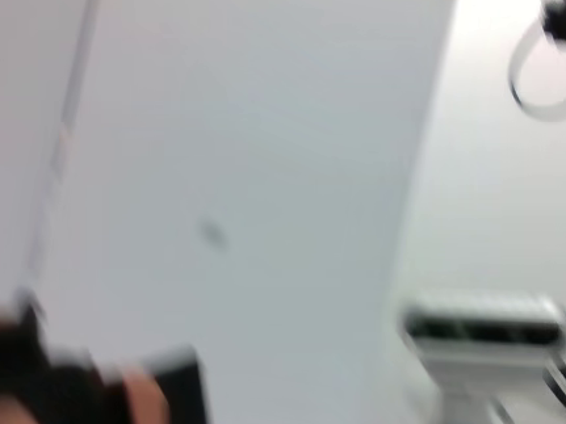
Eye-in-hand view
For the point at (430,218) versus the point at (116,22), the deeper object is the point at (430,218).
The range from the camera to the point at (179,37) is eighty-six centimetres.
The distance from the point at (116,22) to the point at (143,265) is twenty-six centimetres.
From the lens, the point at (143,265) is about eighty-six centimetres away.
